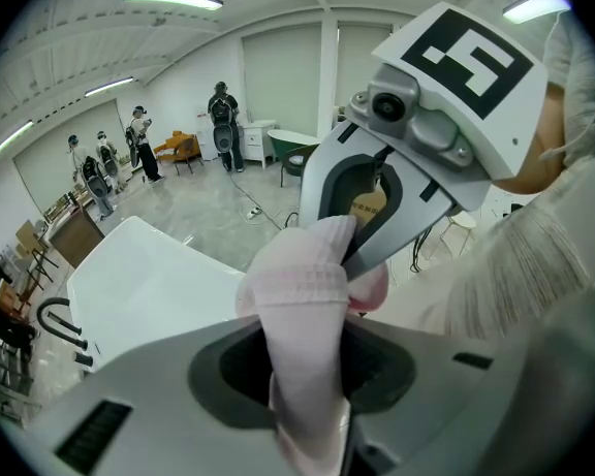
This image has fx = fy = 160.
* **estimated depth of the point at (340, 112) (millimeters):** 2277
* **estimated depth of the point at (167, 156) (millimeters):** 3294
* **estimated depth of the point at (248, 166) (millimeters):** 2940
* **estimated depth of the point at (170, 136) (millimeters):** 3541
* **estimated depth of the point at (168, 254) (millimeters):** 648
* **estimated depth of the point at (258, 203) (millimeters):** 1959
